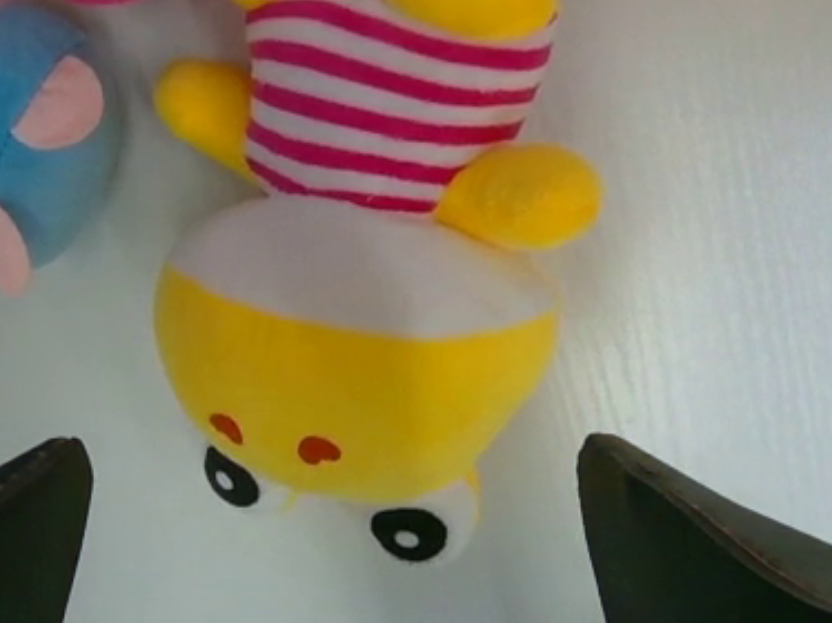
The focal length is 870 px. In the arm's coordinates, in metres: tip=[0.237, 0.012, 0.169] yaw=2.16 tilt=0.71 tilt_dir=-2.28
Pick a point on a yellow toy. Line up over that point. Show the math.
Yellow toy: pixel (354, 323)
Spot straight below the gripper: (403, 365)
Error right in the image ≈ -0.013 m
Error up in the image ≈ 0.011 m
Image right, in the arm's axes = (cos(yaw), sin(yaw)) = (cos(2.16), sin(2.16)) = (-0.556, 0.831)
Image up, in the arm's axes = (-sin(yaw), cos(yaw)) = (-0.831, -0.556)
Move = error right × image right + error up × image up = -0.013 × (-0.556, 0.831) + 0.011 × (-0.831, -0.556) = (-0.002, -0.017) m
New position = tip + move = (0.237, 0.012) + (-0.002, -0.017) = (0.235, -0.005) m
Length of the move = √((-0.002)² + (-0.017)²) = 0.017 m
Lined up to begin with (within 0.02 m)? 0.017 < 0.02, so yes
